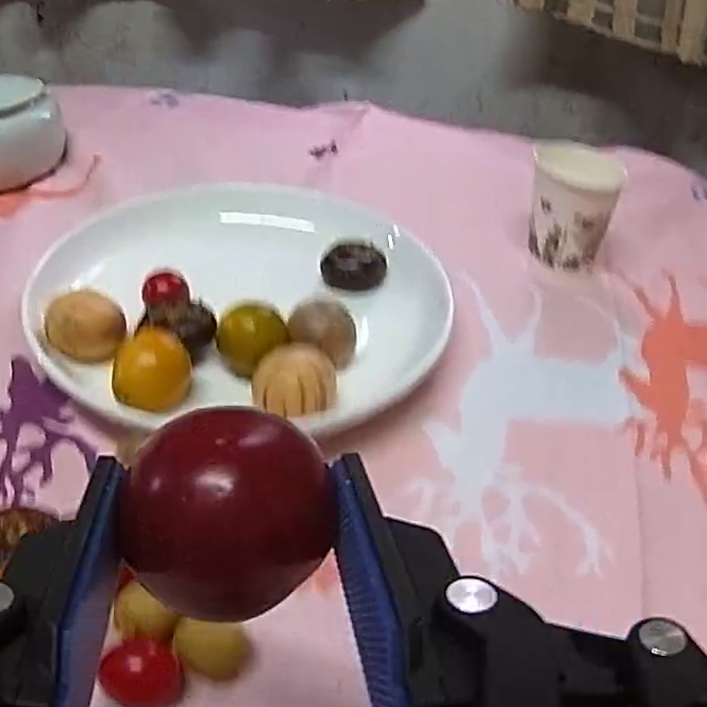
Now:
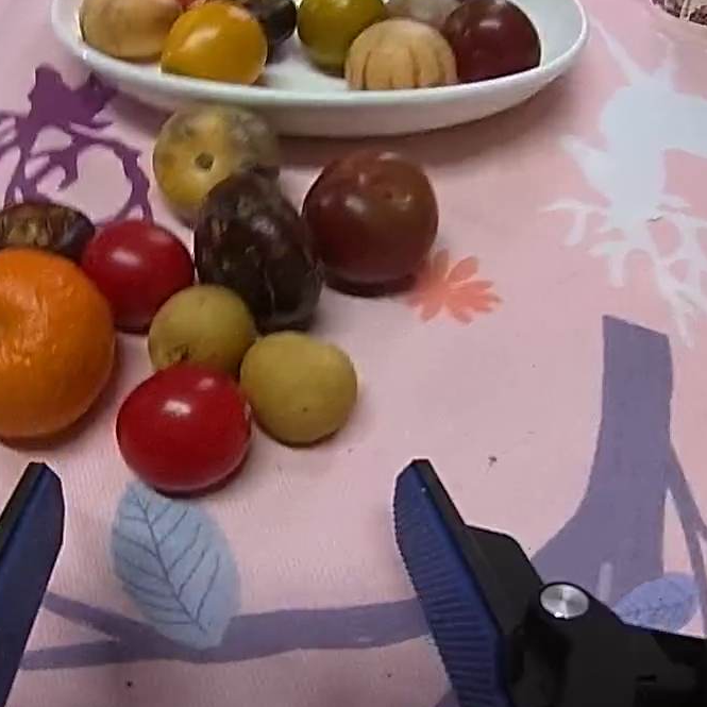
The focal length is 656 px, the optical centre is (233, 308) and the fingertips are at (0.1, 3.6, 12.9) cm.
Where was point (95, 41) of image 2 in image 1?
[57, 344]
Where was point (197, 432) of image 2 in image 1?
[148, 678]
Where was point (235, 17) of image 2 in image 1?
[167, 346]
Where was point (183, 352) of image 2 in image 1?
[136, 628]
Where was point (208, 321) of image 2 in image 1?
[151, 609]
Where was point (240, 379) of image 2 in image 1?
[173, 645]
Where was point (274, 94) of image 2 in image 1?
[197, 406]
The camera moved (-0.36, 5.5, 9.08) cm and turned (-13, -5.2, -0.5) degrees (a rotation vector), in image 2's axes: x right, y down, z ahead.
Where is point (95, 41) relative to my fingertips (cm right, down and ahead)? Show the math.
Same point in image 1: (57, 344)
Lens distortion: too large to triangulate
Depth by eye ≈ 26.4 cm
Right of the camera ≈ -6.0 cm
Down from the camera ≈ -11.6 cm
From the fingertips = (right, down, depth) − fingertips = (-6.0, -11.6, 26.4) − (0.1, 3.6, 12.9) = (-6.1, -15.2, 13.5) cm
Between the fingers? no
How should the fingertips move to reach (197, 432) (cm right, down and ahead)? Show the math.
Same point in image 1: (148, 678)
Lens distortion: too large to triangulate
Depth by eye ≈ 14.0 cm
Right of the camera = (x − centre x) × depth ÷ focal length = (197 − 233) × 14.0 ÷ 656 = -0.8 cm
Down from the camera = (y − centre y) × depth ÷ focal length = (432 − 308) × 14.0 ÷ 656 = 2.6 cm
From the fingertips = (right, down, depth) − fingertips = (-0.8, 2.6, 14.0) − (0.1, 3.6, 12.9) = (-0.9, -1.0, 1.1) cm
Between the fingers? maybe
